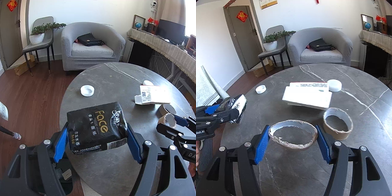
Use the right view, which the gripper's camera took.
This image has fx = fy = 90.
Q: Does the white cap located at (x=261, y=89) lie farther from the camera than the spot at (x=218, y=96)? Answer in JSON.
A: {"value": false}
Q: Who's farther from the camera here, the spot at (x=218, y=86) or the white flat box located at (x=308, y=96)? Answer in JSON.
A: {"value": "spot at (x=218, y=86)"}
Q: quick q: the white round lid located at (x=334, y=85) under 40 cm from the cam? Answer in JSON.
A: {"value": true}
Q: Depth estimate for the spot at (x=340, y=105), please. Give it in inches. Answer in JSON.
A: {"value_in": 6.8}
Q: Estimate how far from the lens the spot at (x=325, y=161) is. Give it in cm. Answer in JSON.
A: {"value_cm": 10.3}
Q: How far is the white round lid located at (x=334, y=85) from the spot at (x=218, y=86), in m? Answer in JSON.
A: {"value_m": 0.694}
